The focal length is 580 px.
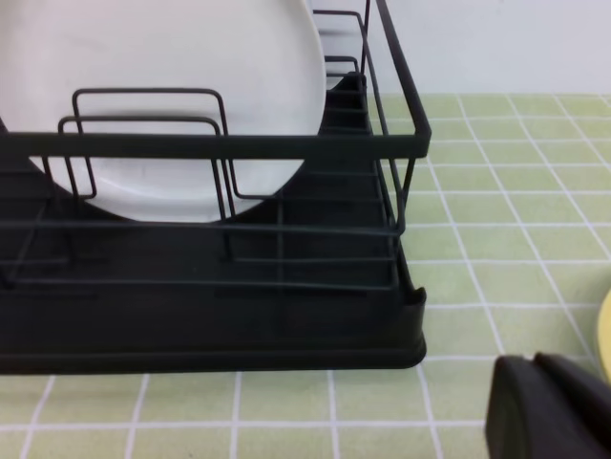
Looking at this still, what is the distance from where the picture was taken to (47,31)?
0.317 metres

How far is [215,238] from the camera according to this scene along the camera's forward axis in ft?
1.215

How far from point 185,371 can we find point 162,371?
12 millimetres

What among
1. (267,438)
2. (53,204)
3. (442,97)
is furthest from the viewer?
(442,97)

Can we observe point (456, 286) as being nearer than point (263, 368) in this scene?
No

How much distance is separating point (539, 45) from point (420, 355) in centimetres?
36.5

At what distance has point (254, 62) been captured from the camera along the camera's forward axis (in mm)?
343

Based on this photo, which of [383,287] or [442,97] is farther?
[442,97]

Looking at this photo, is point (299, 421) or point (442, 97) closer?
point (299, 421)

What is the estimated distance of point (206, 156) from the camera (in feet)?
0.838

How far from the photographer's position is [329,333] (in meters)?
0.317

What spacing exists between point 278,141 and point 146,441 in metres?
0.152

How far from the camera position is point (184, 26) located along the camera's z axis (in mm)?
326

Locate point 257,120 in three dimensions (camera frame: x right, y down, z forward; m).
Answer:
(-0.024, -0.078, 0.360)

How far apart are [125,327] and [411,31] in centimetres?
37.3

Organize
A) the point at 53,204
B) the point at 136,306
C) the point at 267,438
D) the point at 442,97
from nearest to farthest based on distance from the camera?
the point at 267,438
the point at 136,306
the point at 53,204
the point at 442,97

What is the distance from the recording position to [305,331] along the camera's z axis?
0.318m

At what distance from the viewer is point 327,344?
311 millimetres

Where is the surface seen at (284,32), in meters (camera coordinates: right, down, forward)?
(-0.006, -0.123, 0.337)

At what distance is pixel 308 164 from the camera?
44.3cm

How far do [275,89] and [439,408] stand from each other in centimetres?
20.5

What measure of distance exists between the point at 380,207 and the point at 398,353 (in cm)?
12.9

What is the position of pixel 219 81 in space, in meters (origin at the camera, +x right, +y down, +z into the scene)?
(-0.045, -0.098, 0.347)
